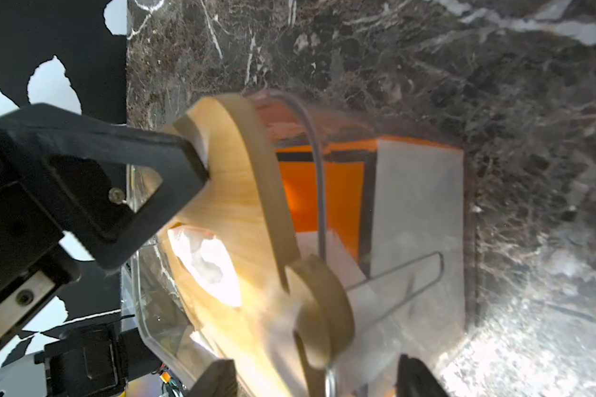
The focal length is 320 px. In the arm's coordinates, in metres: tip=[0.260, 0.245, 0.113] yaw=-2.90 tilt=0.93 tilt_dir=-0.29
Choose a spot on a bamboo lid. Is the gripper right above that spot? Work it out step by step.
Bamboo lid: at (241, 191)
Going straight down, the gripper lands at: (313, 371)
Error right in the picture ≈ -0.007 m
Error up in the picture ≈ 0.050 m
Picture right, in the arm's axes = (cos(yaw), sin(yaw)) = (cos(-2.90), sin(-2.90)) = (-0.971, -0.239)
Picture up, in the arm's axes = (-sin(yaw), cos(yaw)) = (0.239, -0.971)
Move = error right * picture right + error up * picture up = -0.007 * (-0.971, -0.239) + 0.050 * (0.239, -0.971) = (0.019, -0.047) m
Target = tip + move = (0.260, 0.245) + (0.019, -0.047) = (0.279, 0.198) m
Length of the move = sqrt(0.019^2 + (-0.047)^2) = 0.051 m
Lined up (within 0.02 m)? 0.051 >= 0.02, so no
